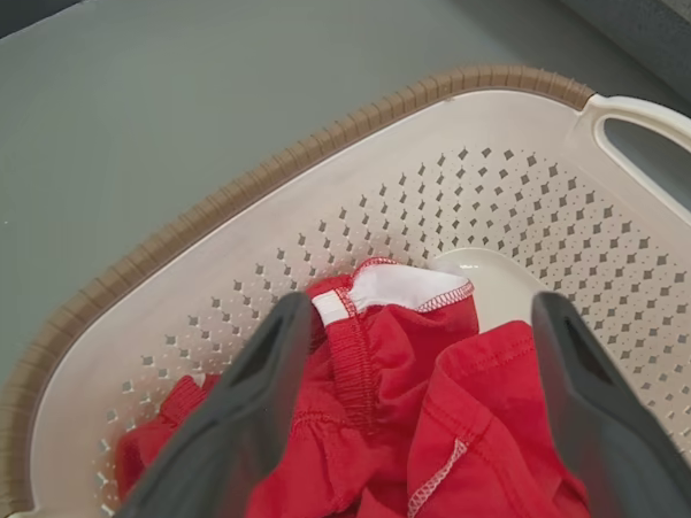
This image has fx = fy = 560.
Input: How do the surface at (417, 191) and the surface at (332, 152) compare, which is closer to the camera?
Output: surface at (332, 152)
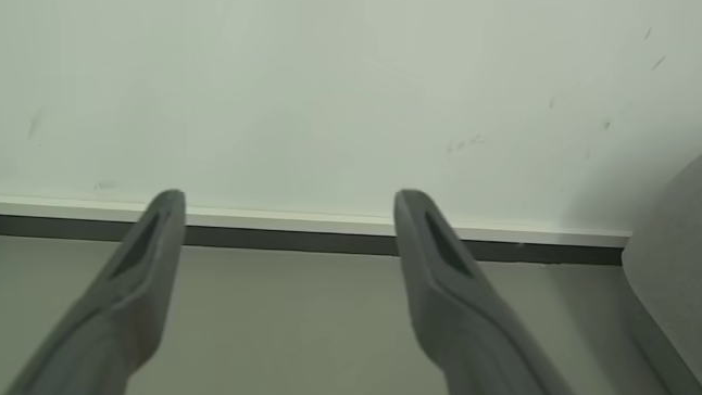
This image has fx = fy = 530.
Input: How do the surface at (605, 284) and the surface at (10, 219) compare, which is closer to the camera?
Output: surface at (10, 219)
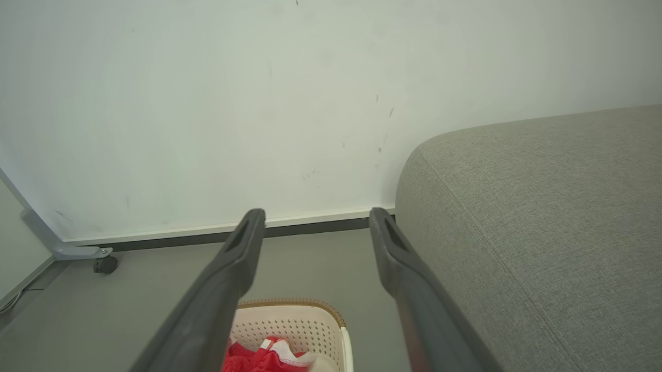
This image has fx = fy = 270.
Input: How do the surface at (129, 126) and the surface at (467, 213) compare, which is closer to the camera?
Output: surface at (467, 213)
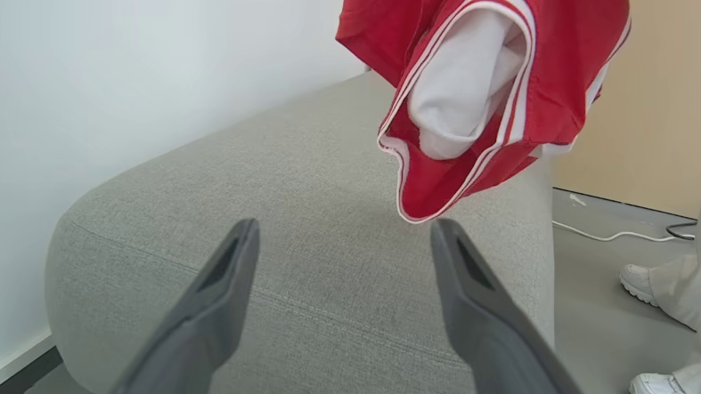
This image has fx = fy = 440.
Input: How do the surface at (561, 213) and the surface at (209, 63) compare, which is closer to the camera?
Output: surface at (209, 63)
